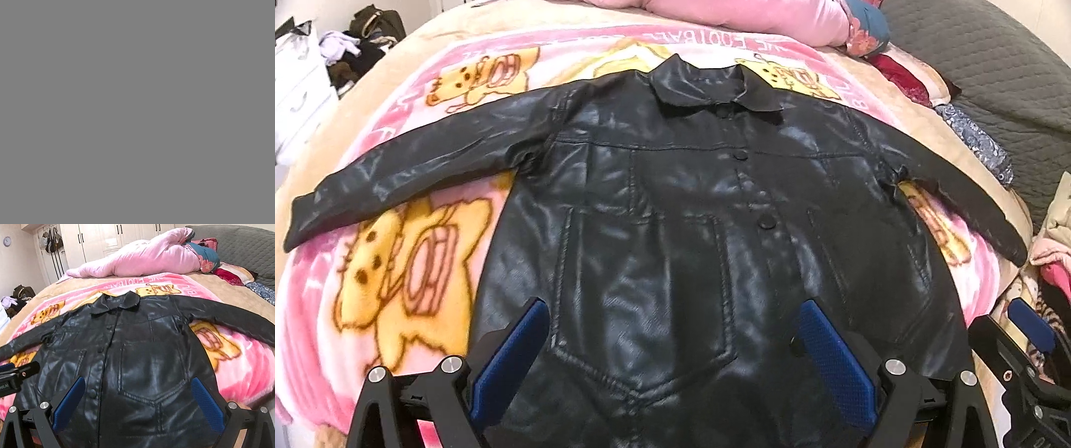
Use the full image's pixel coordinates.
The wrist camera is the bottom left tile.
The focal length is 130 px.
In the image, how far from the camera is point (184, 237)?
2.887ft

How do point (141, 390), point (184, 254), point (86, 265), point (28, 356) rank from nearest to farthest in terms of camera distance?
point (141, 390), point (28, 356), point (184, 254), point (86, 265)

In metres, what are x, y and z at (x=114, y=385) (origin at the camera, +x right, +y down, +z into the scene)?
(-0.041, 0.090, 0.223)

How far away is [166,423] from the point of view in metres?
0.168

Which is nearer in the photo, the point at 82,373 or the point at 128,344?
the point at 82,373

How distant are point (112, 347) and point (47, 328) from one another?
31.9 cm

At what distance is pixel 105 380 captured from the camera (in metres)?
0.234

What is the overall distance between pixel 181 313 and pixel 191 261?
31.39 inches

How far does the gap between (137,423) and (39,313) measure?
2.475ft

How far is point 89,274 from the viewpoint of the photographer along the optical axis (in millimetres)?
1153

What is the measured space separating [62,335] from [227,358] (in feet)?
1.587

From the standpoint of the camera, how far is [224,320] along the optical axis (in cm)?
29.5

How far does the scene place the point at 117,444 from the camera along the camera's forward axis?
15.2 centimetres

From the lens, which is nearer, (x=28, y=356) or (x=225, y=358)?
(x=225, y=358)

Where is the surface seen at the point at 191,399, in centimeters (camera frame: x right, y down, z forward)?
(8.9, 10.3, 18.4)

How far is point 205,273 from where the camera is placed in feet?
3.068

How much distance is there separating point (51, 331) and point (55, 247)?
3.291 meters

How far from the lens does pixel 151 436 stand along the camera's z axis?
0.157 m

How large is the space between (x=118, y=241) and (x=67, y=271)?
1.344 m

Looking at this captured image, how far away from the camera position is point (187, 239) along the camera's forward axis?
2.977 ft

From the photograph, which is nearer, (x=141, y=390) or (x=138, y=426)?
(x=138, y=426)

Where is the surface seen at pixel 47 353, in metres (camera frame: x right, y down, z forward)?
(-0.264, 0.049, 0.314)

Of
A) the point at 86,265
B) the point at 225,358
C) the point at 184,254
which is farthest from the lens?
the point at 86,265
